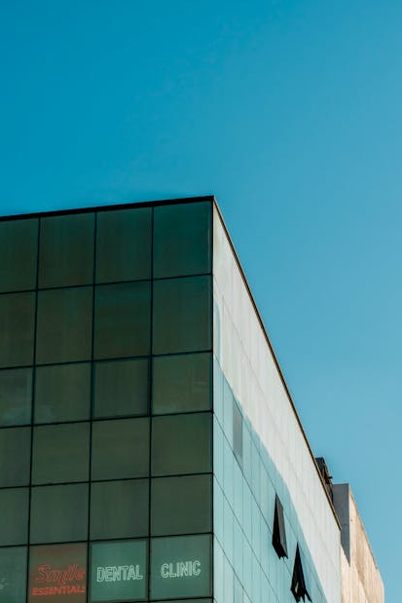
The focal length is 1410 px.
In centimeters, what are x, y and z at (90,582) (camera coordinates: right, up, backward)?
(-350, -885, -4470)

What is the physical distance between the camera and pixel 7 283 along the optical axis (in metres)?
49.5

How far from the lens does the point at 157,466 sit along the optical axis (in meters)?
45.7

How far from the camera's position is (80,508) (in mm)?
45764

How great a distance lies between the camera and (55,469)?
4642cm

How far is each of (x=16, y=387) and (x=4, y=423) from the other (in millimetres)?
1297

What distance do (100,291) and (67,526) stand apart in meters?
8.17

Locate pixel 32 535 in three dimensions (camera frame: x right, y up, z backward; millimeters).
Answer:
(-5446, -7555, -45809)

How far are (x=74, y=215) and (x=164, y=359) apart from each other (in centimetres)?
657

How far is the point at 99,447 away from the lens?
152ft

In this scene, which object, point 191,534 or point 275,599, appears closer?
point 191,534

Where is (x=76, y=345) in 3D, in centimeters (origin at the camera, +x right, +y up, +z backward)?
(-423, -149, -4810)

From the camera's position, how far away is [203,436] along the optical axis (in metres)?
45.9

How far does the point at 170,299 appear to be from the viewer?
47852 mm

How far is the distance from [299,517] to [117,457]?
69.0ft

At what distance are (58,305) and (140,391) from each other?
14.8 ft

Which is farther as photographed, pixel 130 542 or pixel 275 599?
pixel 275 599

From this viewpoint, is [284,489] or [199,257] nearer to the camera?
[199,257]

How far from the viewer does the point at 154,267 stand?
159 ft

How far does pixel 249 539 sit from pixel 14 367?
10.7m

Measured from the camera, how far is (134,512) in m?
45.3
